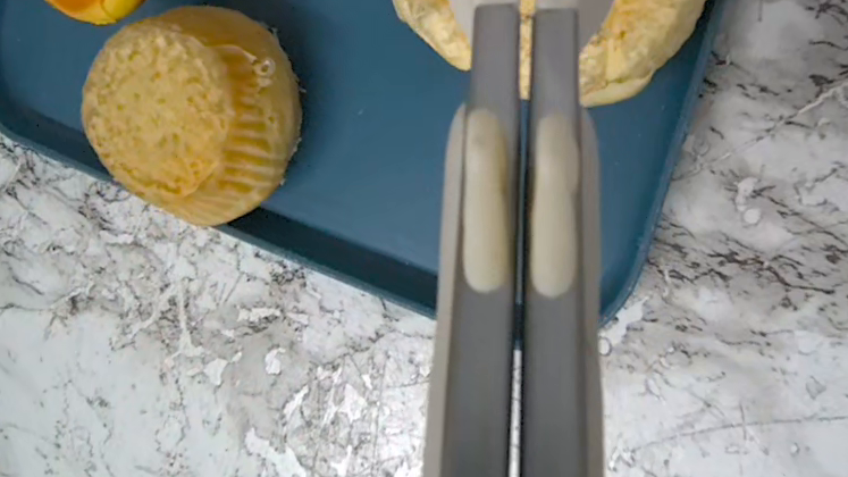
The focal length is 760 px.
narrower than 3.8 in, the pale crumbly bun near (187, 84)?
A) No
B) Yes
B
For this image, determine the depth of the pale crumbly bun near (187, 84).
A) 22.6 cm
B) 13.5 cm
A
